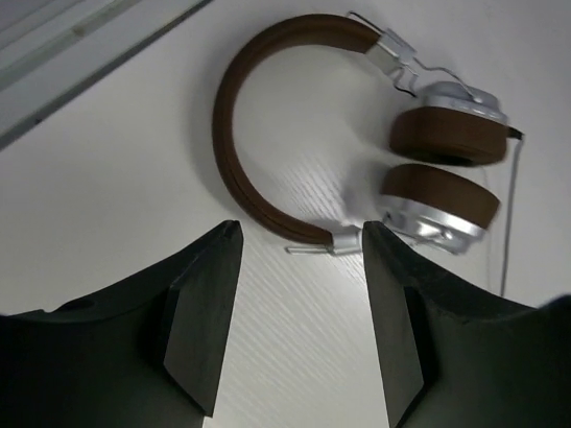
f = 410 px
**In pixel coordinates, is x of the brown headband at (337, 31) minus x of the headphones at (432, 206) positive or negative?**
Negative.

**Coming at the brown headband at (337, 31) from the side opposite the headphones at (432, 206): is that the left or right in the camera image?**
Left.

